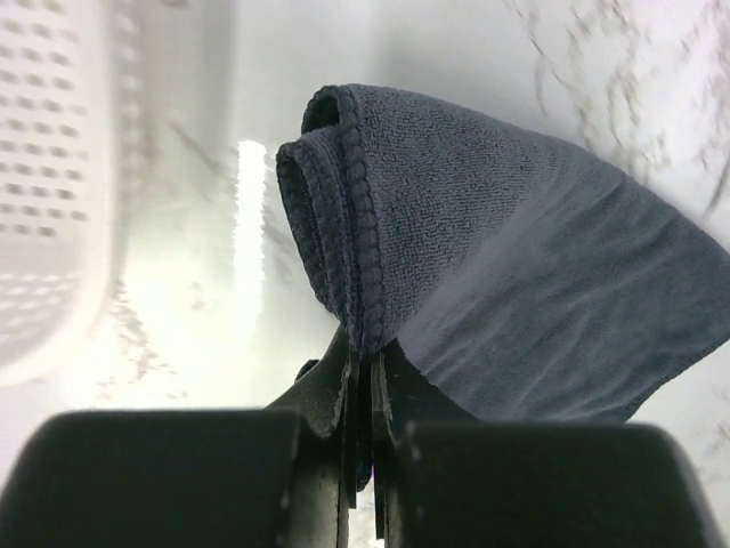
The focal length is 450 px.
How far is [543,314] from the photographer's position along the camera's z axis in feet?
0.860

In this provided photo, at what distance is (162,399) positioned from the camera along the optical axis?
0.920 ft

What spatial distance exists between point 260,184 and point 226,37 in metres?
0.069

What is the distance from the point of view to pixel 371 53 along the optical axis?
0.695ft

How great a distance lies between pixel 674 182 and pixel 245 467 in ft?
0.935

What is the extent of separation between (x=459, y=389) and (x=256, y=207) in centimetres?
15.4

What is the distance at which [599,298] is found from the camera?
0.263m

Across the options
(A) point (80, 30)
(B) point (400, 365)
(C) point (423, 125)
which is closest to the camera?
(B) point (400, 365)

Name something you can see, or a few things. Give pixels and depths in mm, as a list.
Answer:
- towel (502, 263): 234 mm
- basket (57, 171): 223 mm

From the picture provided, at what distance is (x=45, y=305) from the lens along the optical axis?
25.1cm

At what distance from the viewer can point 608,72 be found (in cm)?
22.1

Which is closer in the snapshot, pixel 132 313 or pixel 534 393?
pixel 132 313

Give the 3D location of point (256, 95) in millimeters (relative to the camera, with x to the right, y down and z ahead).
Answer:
(-56, -88, 216)

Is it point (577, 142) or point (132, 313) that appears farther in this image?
point (132, 313)

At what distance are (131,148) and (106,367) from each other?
13.4 centimetres

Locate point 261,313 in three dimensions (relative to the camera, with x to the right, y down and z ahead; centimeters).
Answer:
(-6.4, 2.2, 26.1)

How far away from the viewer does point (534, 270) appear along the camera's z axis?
0.248 meters

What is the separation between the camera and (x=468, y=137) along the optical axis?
0.139 m
